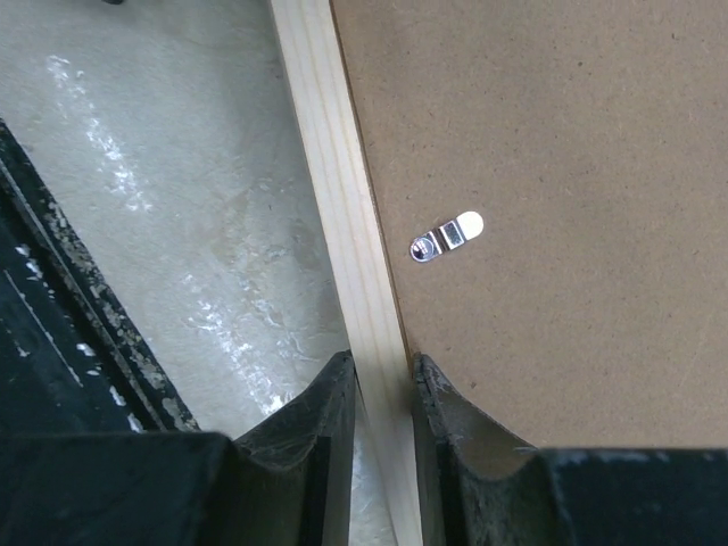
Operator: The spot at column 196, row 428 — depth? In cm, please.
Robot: approx. 18.8 centimeters
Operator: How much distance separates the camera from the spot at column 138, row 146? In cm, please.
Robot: approx. 17.1 centimeters
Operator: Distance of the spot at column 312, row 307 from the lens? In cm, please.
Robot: approx. 18.1 centimeters
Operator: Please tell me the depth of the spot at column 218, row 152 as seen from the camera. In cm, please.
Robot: approx. 17.3 centimeters
